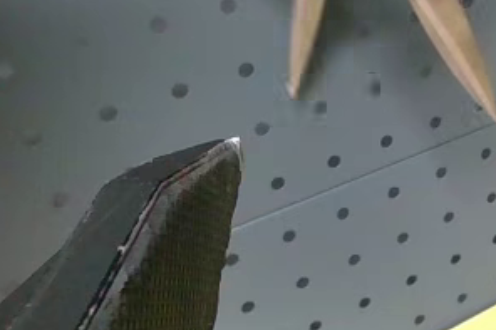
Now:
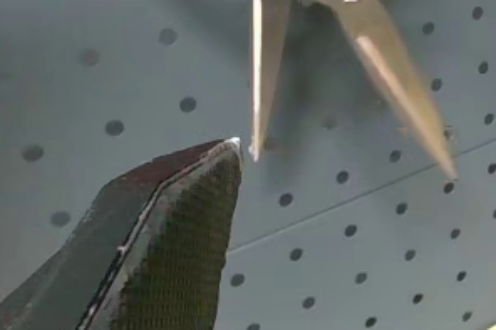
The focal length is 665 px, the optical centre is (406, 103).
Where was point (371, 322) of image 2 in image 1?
[411, 280]
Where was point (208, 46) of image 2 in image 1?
[265, 14]
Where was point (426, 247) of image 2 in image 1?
[464, 210]
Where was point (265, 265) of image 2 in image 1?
[314, 223]
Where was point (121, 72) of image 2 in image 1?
[186, 39]
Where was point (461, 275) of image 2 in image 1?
out of view
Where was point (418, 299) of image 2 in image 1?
[456, 259]
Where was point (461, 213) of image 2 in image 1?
out of view
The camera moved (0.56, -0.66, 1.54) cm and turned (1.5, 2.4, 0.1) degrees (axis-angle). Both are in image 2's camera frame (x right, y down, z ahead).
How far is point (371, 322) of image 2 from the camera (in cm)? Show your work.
Match in image 1: (411, 280)
Lens distortion: small
Corrected for the turn = (411, 280) rotated by (-1.5, -2.4, -0.1) degrees = (383, 299)
Disparity in y = 299 - 322 = -23 px
Pixels from centre = 299 - 103 = 196 px
Depth = (focal length × move down - pixels from centre × move ahead) / disparity = (665 × (-0.66) - 196 × 1.54) / (-23) = (-438.9 - 301.84) / (-23) = -740.74 / (-23) = 32.2 cm
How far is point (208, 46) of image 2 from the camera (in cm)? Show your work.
Match in image 1: (265, 14)
Lens distortion: small
Corrected for the turn = (265, 14) rotated by (-1.5, -2.4, -0.1) degrees = (236, 31)
Disparity in x = 236 - 208 = 28 px
Pixels from centre = 236 - 406 = -170 px
Depth = (focal length × move right - pixels from centre × move ahead) / disparity = (665 × 0.56 - (-170) × 1.54) / 28 = (372.4 - (-261.8)) / 28 = 634.2 / 28 = 22.7 cm
